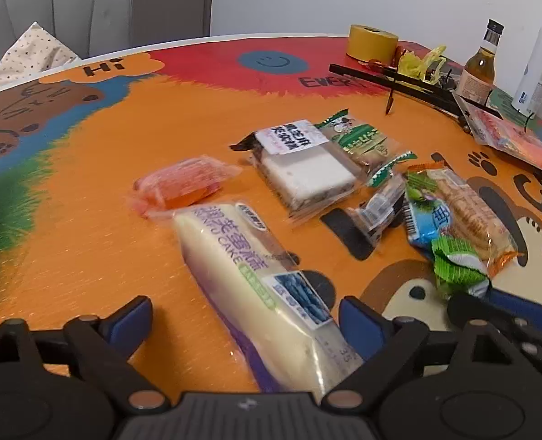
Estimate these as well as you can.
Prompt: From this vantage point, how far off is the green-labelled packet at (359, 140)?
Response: approximately 25.6 cm

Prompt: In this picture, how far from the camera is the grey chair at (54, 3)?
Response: approximately 66.5 cm

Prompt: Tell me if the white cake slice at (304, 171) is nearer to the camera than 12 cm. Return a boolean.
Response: false

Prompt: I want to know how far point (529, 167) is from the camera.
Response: approximately 34.8 cm

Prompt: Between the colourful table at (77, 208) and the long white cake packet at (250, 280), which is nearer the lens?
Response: the long white cake packet

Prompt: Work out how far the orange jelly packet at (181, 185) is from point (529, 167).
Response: approximately 42.8 cm

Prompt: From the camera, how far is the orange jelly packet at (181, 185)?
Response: approximately 20.1 cm

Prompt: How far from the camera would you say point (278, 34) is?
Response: approximately 53.4 cm

